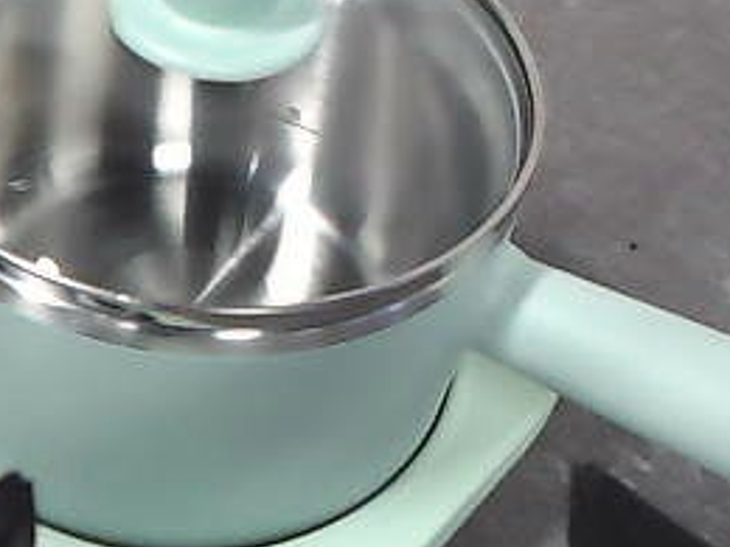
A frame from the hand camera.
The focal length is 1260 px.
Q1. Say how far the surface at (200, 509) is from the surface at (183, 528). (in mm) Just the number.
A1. 10

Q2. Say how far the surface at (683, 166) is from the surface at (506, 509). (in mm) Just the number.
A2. 189

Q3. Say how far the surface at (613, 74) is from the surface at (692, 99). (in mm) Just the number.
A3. 35

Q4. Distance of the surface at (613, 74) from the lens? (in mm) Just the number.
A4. 556

